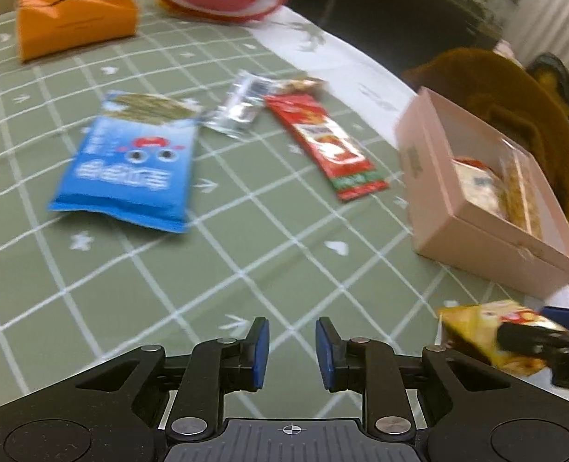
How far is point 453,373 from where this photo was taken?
0.246ft

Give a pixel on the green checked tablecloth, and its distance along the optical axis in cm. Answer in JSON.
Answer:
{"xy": [127, 287], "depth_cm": 18.6}

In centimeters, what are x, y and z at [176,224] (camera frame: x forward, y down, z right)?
(21.3, -0.5, -6.8)

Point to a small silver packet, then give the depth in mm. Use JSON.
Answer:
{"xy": [239, 105], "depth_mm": 308}

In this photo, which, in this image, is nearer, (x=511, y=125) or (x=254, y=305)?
(x=254, y=305)

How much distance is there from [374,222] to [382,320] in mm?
89

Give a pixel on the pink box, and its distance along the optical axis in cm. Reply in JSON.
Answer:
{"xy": [483, 218], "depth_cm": 23.6}

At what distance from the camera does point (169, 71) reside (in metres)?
0.332

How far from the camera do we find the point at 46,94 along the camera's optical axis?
10.19 inches

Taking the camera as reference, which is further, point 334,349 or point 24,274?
point 24,274

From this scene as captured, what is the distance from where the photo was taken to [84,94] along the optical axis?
0.274 meters

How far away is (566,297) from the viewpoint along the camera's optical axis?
1.086ft

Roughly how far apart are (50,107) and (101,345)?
229 mm

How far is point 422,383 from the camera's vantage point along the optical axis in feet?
0.286

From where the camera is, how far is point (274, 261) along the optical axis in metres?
0.229

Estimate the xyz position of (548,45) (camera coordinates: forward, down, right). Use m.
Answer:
(2.915, -2.368, 3.285)

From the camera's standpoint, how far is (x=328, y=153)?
30.7cm

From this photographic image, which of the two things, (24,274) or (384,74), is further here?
(384,74)

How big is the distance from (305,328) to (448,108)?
317 millimetres
